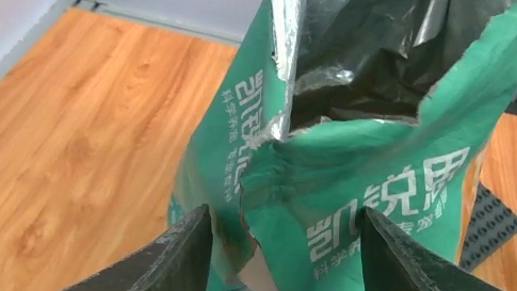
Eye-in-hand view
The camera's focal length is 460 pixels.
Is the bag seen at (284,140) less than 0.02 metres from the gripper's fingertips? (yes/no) No.
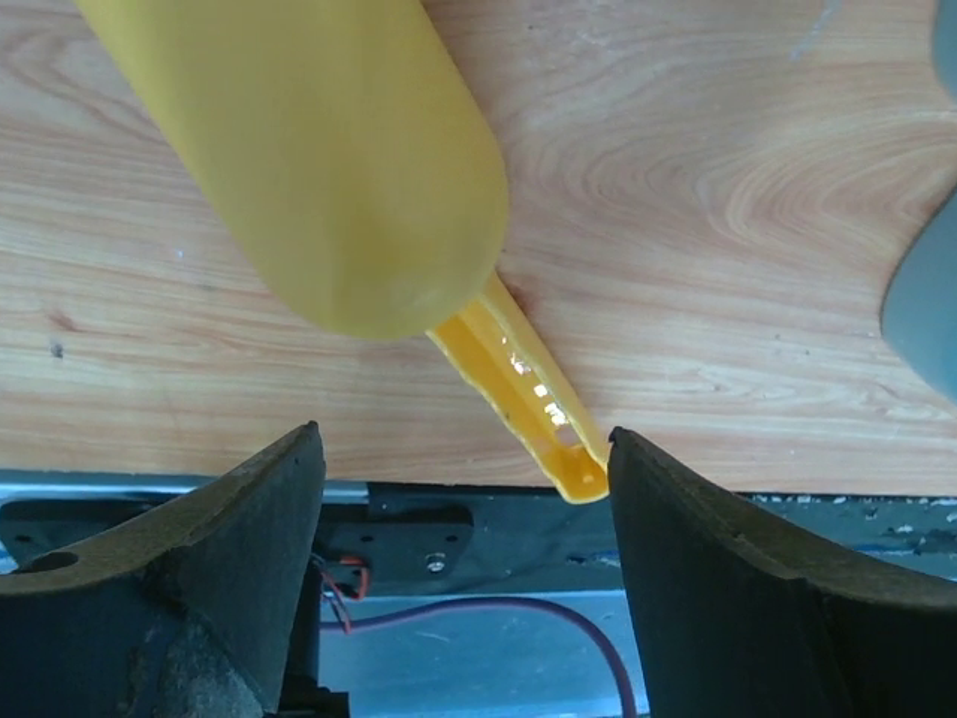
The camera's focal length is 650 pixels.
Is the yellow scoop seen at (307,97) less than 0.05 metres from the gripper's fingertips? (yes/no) No.
